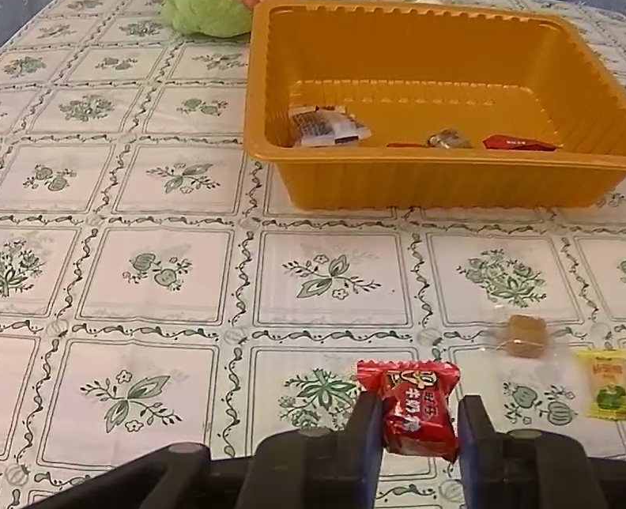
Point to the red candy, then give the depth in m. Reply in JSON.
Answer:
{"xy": [412, 409], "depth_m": 0.144}

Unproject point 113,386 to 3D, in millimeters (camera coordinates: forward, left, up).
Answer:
(277, 101, -64)

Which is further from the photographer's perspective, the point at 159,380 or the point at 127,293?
the point at 127,293

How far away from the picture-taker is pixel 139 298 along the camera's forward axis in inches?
12.53

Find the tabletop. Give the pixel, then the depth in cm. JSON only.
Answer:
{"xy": [43, 277], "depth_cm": 32.6}

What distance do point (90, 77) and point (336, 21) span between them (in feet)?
0.744

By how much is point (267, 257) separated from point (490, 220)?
14.7 cm

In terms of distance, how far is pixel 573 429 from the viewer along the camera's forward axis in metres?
0.260

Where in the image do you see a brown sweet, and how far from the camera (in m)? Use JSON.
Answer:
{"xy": [525, 334], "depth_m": 0.291}

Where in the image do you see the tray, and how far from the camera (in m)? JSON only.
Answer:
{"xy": [452, 194], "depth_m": 0.365}

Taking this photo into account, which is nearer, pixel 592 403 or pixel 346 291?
pixel 592 403

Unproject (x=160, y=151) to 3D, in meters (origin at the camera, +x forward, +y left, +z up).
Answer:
(0.417, 0.113, 0.074)

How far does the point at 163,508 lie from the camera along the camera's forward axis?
0.252ft

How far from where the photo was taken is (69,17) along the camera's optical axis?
60.5 cm

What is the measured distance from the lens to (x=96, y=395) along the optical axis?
273 mm

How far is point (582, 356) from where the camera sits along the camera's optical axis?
29.1 centimetres

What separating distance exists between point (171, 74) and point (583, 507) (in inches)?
19.58

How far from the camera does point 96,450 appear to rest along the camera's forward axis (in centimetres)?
25.1

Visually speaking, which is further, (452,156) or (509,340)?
(452,156)

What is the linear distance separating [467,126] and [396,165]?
5.53 inches

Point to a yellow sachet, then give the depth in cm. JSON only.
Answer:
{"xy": [610, 385], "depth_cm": 26.8}

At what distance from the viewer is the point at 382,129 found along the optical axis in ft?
1.430
